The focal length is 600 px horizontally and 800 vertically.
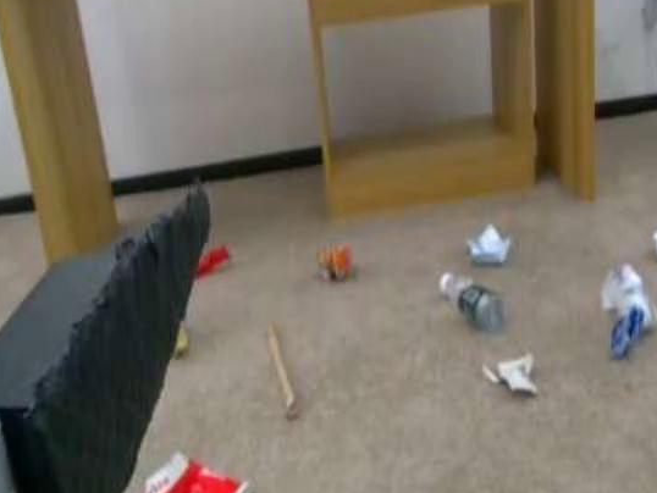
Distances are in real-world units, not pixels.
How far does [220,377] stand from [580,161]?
0.968 m

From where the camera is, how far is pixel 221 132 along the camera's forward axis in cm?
205.2

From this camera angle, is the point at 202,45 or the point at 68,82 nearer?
the point at 68,82

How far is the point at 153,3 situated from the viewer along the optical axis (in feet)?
6.444

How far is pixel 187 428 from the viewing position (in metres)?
0.974

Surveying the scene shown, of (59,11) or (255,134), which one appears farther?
(255,134)

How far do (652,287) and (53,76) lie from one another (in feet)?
4.695

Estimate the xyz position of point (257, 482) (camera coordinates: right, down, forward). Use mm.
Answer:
(-95, 246, 847)

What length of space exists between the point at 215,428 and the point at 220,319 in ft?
1.045

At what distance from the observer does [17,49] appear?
1377mm

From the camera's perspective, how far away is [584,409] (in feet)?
2.736

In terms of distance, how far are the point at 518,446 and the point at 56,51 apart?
134.7 cm

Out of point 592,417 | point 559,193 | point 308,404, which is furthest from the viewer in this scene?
point 559,193

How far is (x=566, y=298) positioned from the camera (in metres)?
1.087

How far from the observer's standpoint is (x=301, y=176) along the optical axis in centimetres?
198.2

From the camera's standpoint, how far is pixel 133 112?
204.1cm

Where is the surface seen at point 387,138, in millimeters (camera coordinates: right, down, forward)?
(192, -257, 1843)

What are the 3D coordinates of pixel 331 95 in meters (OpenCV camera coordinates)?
(0.016, -0.388, 2.014)

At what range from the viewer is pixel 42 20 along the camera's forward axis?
150.1 centimetres

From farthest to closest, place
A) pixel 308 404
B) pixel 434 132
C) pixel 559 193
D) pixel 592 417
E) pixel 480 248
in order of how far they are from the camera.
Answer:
pixel 434 132, pixel 559 193, pixel 480 248, pixel 308 404, pixel 592 417

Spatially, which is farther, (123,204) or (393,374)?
(123,204)

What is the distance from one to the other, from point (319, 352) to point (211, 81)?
3.758 feet

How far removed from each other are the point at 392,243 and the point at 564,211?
0.440 meters
